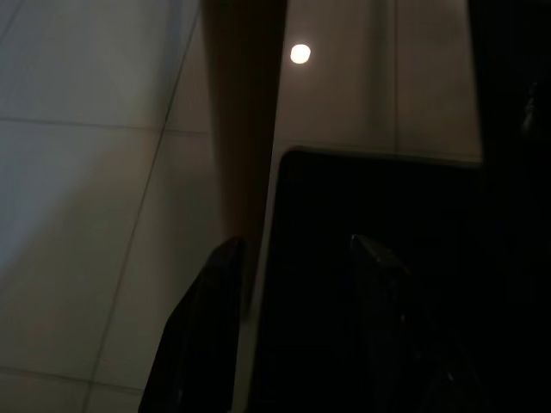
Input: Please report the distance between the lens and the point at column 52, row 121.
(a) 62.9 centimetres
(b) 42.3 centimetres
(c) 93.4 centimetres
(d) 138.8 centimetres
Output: (c) 93.4 centimetres
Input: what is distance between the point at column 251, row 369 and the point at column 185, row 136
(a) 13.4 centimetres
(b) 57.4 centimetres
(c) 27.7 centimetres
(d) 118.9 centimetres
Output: (b) 57.4 centimetres
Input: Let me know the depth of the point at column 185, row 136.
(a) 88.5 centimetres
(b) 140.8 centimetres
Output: (a) 88.5 centimetres
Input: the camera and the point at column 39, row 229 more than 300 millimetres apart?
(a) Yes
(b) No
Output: (a) Yes
